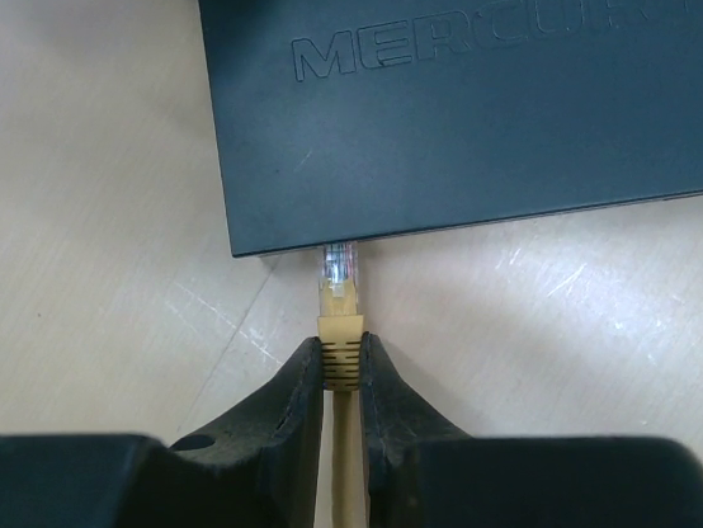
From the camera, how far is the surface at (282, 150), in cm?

It's 13.4 cm away.

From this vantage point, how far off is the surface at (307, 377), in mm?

109 mm, roughly.

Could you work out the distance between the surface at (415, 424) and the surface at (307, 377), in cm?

Approximately 3.4 cm.

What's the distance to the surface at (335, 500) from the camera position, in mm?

It's roughly 144 mm from the lens.

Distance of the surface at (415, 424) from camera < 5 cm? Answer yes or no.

No

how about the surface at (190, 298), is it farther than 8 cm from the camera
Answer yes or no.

Yes

